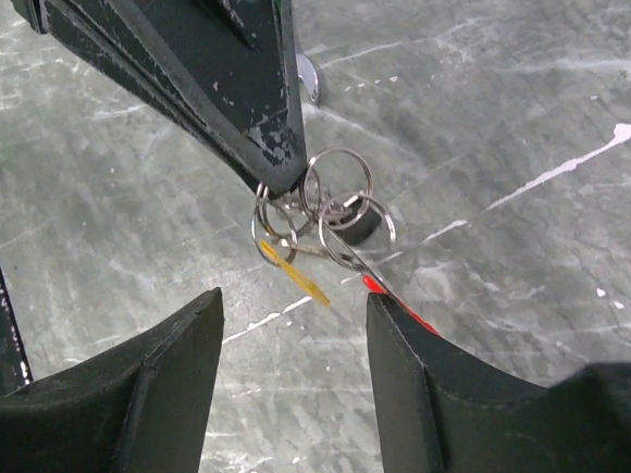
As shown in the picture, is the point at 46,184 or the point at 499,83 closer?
the point at 499,83

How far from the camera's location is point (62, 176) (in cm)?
35.6

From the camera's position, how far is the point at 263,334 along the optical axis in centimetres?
29.9

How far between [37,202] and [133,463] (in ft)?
1.13

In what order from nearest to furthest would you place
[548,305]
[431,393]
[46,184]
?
[431,393] < [548,305] < [46,184]

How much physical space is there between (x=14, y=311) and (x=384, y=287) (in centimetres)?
27.7

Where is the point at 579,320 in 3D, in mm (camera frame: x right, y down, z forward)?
(144, 46, 256)

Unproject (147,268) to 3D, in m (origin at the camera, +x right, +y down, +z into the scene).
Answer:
(-0.117, 0.022, 0.326)

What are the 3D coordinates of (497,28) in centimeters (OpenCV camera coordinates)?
(11.2, -12.7, 29.0)

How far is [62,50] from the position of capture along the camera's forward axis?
37.5 centimetres

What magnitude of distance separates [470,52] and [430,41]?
0.086ft

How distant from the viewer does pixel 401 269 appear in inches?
11.15

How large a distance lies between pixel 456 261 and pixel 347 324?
0.07 m

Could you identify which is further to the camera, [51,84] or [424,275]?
[51,84]

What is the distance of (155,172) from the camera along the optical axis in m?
0.34

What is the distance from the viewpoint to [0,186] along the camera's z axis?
1.217 ft

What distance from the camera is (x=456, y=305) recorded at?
0.895ft

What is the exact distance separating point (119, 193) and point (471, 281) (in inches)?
9.80

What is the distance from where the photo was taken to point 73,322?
0.34 metres

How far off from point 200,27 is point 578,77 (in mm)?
245

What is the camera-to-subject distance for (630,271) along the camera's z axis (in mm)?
253

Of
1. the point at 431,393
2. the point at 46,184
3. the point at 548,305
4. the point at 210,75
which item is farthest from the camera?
the point at 46,184

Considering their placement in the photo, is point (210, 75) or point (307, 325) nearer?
point (210, 75)
